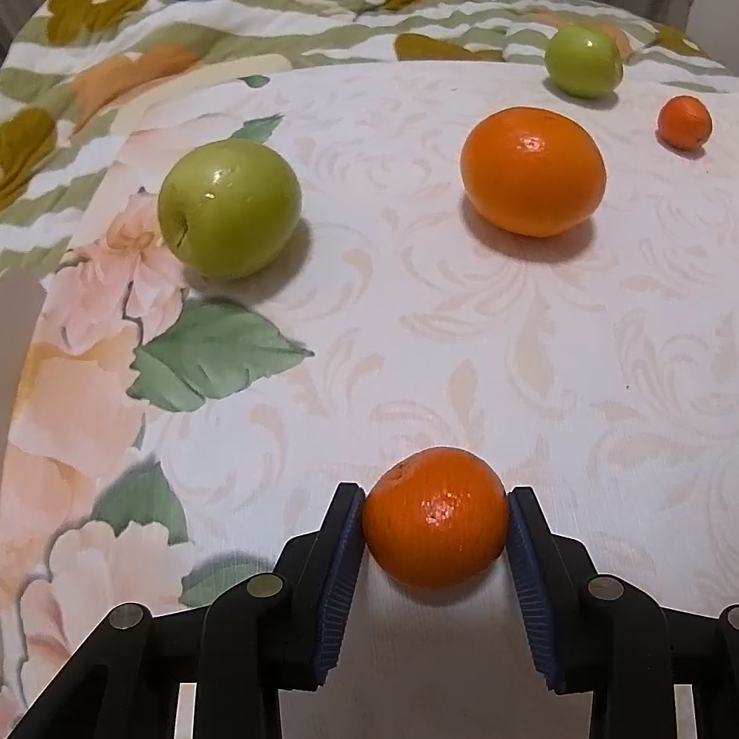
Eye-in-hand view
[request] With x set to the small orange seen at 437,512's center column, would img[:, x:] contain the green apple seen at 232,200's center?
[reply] no
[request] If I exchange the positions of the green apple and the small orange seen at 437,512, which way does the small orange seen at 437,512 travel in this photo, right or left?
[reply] left
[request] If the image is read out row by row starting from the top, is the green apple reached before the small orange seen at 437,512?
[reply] yes
